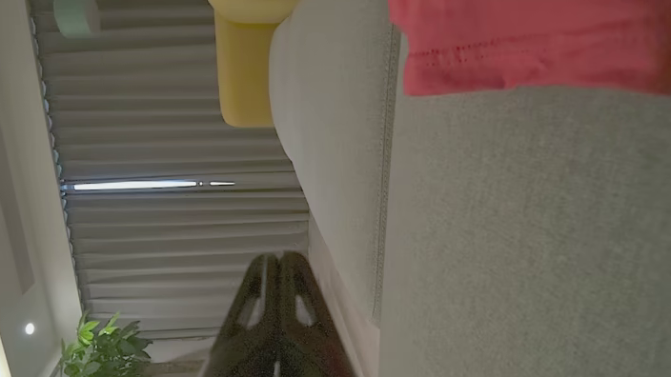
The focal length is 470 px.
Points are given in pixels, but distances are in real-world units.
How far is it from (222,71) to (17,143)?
1888 millimetres

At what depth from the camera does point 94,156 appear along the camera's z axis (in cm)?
356.7

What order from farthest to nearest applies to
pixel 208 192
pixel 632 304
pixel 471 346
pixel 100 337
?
pixel 208 192 > pixel 100 337 > pixel 471 346 > pixel 632 304

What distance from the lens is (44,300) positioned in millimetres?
3701

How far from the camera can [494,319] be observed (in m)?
0.22

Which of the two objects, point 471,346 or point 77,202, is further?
point 77,202

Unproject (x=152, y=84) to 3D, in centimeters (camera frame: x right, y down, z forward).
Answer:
(-139.7, -79.8, 350.5)

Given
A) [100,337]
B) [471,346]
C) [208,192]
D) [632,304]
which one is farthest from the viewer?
[208,192]

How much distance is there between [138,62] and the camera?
3.45m

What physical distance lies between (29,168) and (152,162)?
37.40 inches

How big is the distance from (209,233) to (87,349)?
1.32 m

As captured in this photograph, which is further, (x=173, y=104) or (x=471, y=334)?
(x=173, y=104)

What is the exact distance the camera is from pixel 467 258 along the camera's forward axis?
0.25 meters

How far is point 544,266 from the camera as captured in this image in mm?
191

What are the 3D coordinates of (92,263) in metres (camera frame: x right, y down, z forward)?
(-2.091, 0.638, 3.791)

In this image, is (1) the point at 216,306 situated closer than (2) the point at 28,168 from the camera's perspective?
No

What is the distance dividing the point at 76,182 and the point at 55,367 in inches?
65.60

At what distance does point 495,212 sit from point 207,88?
3.61 meters

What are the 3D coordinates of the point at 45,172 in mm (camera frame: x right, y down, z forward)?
(-2284, -135, 3462)

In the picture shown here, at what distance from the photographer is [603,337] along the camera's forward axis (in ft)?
0.53

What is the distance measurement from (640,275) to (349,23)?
0.57 meters

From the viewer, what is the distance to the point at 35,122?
335.0cm

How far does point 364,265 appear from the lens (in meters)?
0.65
